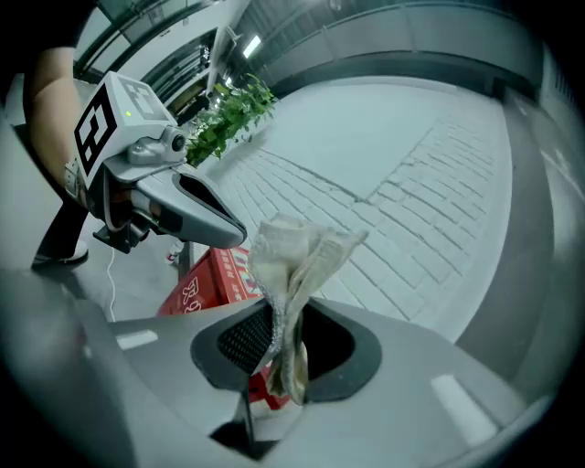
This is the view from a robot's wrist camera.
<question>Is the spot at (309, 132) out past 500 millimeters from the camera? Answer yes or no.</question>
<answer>Yes.</answer>
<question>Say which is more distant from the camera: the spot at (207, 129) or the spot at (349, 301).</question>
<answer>The spot at (207, 129).</answer>
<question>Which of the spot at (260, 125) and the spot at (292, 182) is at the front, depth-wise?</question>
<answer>The spot at (292, 182).</answer>
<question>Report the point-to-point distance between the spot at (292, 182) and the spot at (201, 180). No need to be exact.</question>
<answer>584 millimeters.</answer>
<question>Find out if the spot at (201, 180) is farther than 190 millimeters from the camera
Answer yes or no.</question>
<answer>No.</answer>
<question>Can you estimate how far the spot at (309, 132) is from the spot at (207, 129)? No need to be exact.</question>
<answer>916 millimeters.</answer>
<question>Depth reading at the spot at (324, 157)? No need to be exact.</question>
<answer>671 millimeters.</answer>
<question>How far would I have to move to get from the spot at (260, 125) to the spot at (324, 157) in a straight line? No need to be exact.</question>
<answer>1500 millimeters.</answer>
